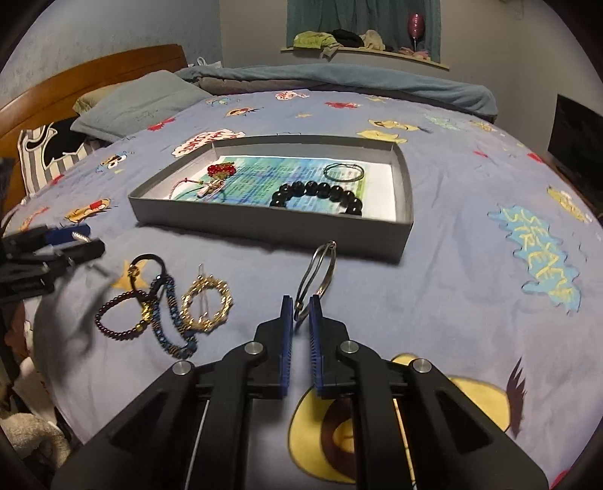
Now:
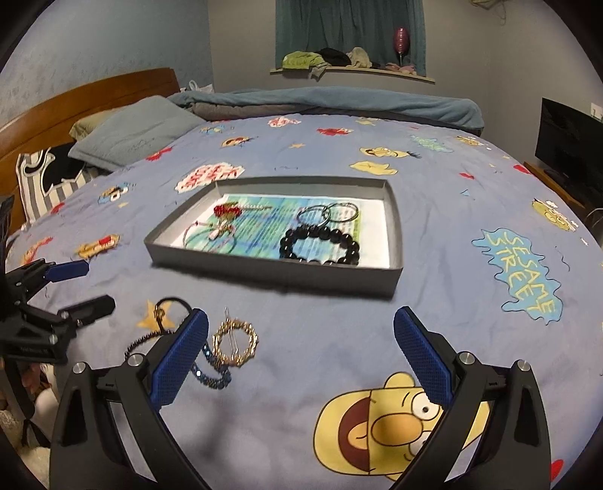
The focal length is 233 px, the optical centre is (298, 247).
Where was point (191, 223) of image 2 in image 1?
[180, 180]
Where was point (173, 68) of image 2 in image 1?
[181, 44]
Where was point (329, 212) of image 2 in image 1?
[331, 171]
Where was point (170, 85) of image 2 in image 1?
[177, 61]
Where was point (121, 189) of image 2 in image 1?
[119, 157]
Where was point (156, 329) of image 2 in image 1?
[129, 289]
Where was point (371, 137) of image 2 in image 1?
[381, 111]
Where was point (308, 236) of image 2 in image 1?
[305, 193]
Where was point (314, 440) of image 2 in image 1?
[289, 434]
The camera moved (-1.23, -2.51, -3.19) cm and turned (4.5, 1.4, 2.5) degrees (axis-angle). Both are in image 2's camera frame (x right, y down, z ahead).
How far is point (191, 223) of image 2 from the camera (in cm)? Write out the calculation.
Match in image 1: (180, 180)
Lens distortion: too large to triangulate
Depth ≈ 33.3 cm
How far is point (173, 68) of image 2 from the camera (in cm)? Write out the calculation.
Match in image 1: (181, 44)
Lens distortion: too large to triangulate
Depth ≈ 129.0 cm
